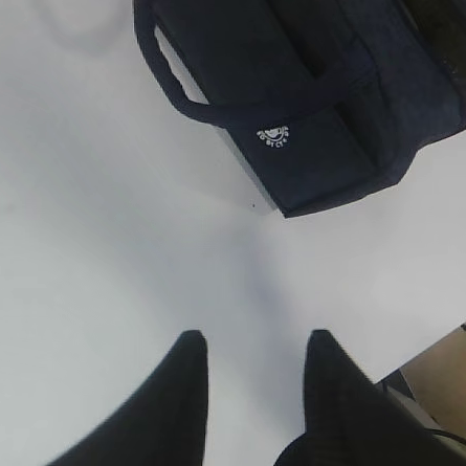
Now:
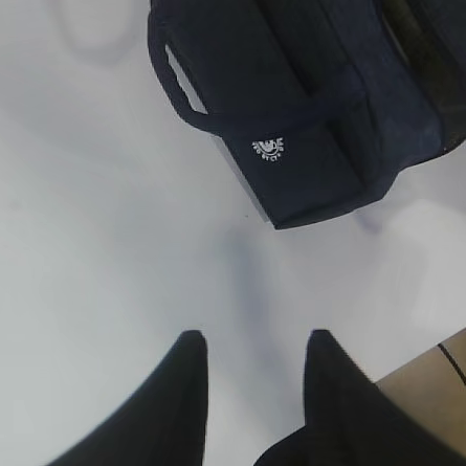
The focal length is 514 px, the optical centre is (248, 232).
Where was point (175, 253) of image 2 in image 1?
[180, 252]
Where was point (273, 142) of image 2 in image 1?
[278, 128]
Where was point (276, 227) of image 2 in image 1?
[286, 216]
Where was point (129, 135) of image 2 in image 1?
[124, 130]
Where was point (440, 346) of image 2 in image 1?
[463, 326]
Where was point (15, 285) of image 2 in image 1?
[15, 295]
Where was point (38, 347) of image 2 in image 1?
[43, 357]
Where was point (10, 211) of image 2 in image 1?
[5, 217]
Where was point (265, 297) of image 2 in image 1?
[276, 292]
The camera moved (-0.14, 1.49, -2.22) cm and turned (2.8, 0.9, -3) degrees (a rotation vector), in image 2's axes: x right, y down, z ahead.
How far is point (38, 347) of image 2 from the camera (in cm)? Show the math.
Match in image 1: (43, 357)
Lens distortion: small
With the camera's turn undone = (43, 357) rotated by (-2.8, -0.9, 3) degrees = (24, 373)
Parallax in y = 373 - 347 = 26 px
Pixels from centre = 373 - 232 = 141 px
Depth = (focal length * move down - pixels from centre * move ahead) / parallax = (514 * 1.49 - 141 * (-2.22)) / 26 = (765.86 - (-313.02)) / 26 = 1078.88 / 26 = 41.5 cm
